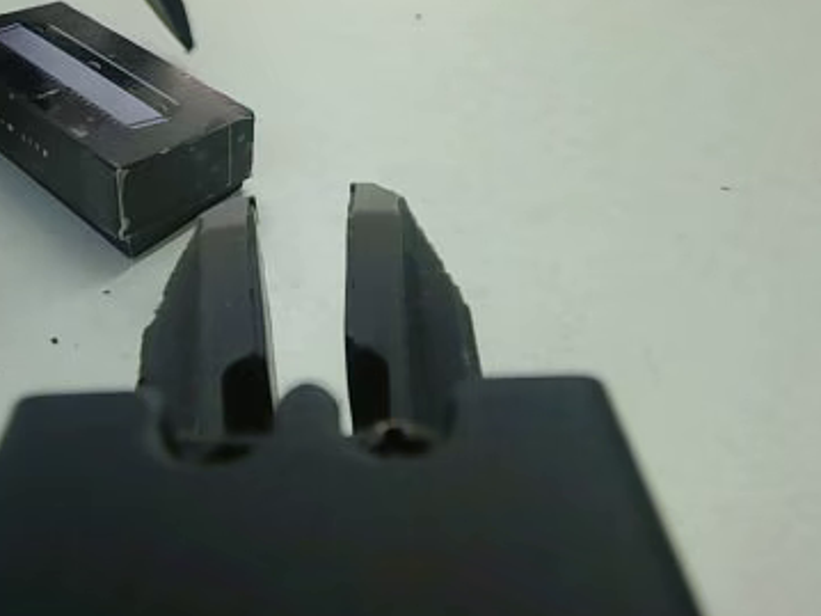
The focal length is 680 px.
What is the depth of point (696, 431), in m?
0.175
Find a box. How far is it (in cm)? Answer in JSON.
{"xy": [99, 117], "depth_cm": 21.1}
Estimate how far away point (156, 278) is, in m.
0.209
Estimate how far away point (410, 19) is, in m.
0.320
